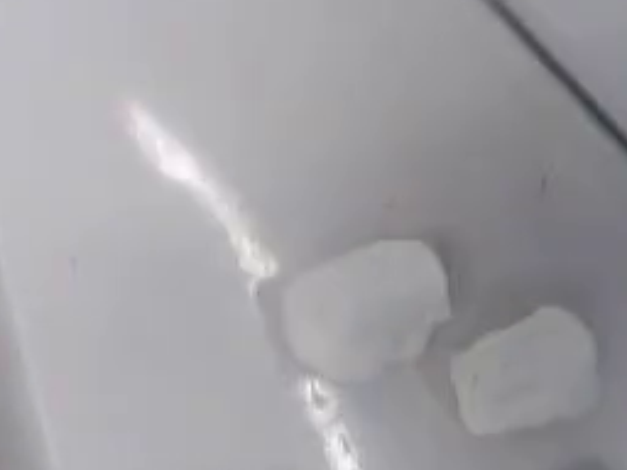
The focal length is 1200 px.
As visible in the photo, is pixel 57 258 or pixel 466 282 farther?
pixel 466 282

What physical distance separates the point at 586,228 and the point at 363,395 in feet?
0.20

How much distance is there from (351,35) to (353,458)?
8.1cm

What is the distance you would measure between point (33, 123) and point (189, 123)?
29mm

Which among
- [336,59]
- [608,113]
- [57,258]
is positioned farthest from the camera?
[608,113]

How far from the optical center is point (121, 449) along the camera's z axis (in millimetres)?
210

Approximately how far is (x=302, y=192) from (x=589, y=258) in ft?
0.21

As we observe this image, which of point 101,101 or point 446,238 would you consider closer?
point 101,101

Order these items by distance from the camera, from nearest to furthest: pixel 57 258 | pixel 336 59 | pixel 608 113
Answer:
pixel 57 258 → pixel 336 59 → pixel 608 113

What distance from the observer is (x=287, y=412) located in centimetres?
22.3

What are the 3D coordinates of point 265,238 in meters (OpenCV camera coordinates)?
(-0.009, 0.001, 0.224)

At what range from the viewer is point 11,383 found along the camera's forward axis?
0.20 metres

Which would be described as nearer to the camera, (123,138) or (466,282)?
(123,138)

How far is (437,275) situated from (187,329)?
0.05 m

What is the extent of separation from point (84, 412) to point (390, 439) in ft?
0.20

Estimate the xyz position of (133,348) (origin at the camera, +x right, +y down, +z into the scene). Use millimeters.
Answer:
(-32, 20, 212)

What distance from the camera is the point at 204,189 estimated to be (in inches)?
8.65

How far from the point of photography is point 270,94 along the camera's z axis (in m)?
0.23

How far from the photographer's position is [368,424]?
0.23 metres

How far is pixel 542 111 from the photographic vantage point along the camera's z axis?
0.821ft

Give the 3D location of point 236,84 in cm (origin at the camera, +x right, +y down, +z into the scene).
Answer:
(-1.4, -2.8, 22.4)

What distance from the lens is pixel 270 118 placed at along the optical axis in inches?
8.90

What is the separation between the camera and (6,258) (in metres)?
0.20
